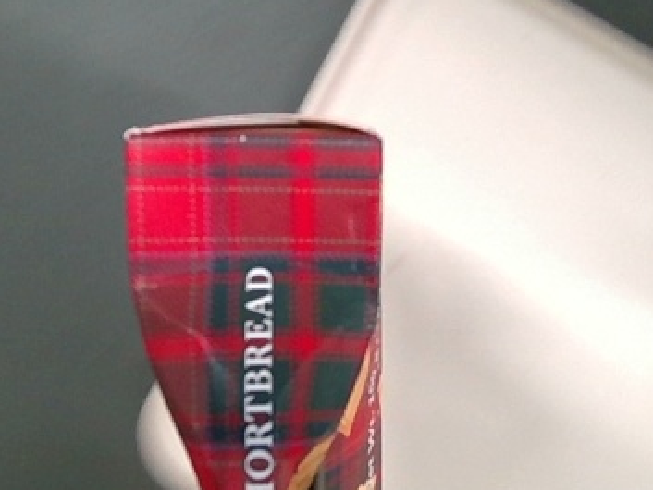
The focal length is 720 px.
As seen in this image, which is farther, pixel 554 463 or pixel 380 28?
pixel 554 463

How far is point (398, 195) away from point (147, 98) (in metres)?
0.118

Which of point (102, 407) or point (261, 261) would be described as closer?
point (261, 261)

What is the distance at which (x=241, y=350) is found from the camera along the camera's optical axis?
0.120m

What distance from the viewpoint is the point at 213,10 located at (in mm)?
309

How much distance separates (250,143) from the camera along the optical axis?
119 millimetres

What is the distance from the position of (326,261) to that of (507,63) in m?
0.218

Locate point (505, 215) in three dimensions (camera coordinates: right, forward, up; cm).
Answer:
(7.9, 31.7, 1.3)

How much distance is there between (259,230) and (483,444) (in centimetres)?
24.3

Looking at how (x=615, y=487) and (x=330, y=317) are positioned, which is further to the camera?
(x=615, y=487)

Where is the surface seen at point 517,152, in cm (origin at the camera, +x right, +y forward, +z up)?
(8.3, 31.4, 4.1)

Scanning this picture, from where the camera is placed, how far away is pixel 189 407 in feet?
0.389

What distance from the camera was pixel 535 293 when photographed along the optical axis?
0.321m

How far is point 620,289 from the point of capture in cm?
32.2

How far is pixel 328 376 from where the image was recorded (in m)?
0.123

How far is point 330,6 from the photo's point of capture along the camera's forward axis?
0.309 meters

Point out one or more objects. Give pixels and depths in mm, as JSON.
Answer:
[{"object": "box", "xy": [615, 322], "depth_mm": 324}, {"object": "long tartan carton marked SHORTBREAD", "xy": [259, 341], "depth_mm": 120}]

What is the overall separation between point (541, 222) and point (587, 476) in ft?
0.395
